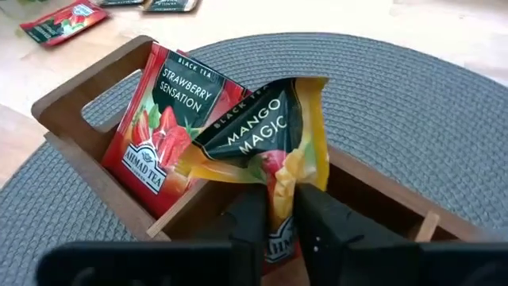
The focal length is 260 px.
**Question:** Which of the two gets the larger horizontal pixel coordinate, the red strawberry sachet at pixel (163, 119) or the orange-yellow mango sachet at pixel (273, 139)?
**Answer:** the orange-yellow mango sachet

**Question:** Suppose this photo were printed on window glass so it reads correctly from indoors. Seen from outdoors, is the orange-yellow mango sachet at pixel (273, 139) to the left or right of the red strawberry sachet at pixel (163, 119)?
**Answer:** left

